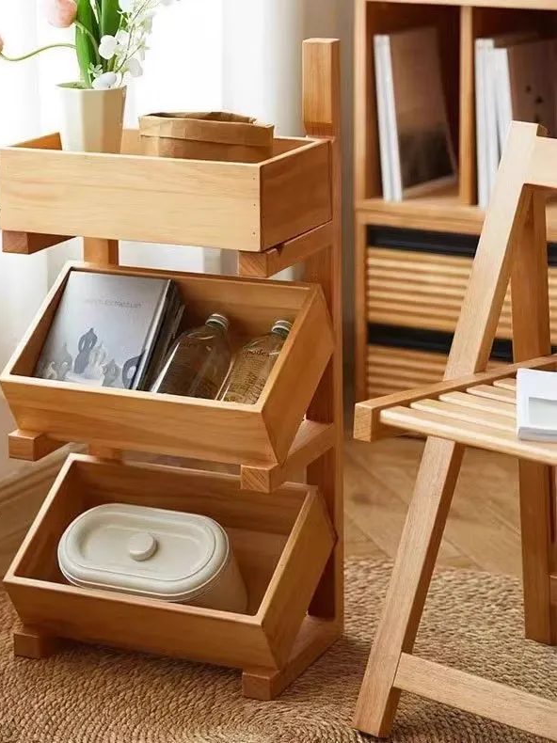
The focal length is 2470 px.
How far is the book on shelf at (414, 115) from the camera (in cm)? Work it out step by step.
Edge pixels: (402, 31), (419, 195)
Real size ≈ 26.5 cm
Apparent size = √((419 − 402)² + (195 − 31)²) = 165 px
Depth = focal length × real size / apparent size = 2470 × 26.5 / 165 = 396.7 cm
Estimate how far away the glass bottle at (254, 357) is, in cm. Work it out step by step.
Edge pixels: (278, 320), (239, 403)
Real size ≈ 11.4 cm
Apparent size = √((278 − 239)² + (403 − 320)²) = 92 px
Depth = focal length × real size / apparent size = 2470 × 11.4 / 92 = 306.1 cm
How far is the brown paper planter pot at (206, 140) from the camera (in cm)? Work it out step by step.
Edge pixels: (139, 132), (273, 139)
Real size ≈ 16.5 cm
Apparent size = √((273 − 139)² + (139 − 132)²) = 134 px
Depth = focal length × real size / apparent size = 2470 × 16.5 / 134 = 304.1 cm
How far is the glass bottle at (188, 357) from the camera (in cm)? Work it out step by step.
Edge pixels: (220, 314), (177, 396)
Real size ≈ 11.6 cm
Apparent size = √((220 − 177)² + (396 − 314)²) = 93 px
Depth = focal length × real size / apparent size = 2470 × 11.6 / 93 = 308.1 cm
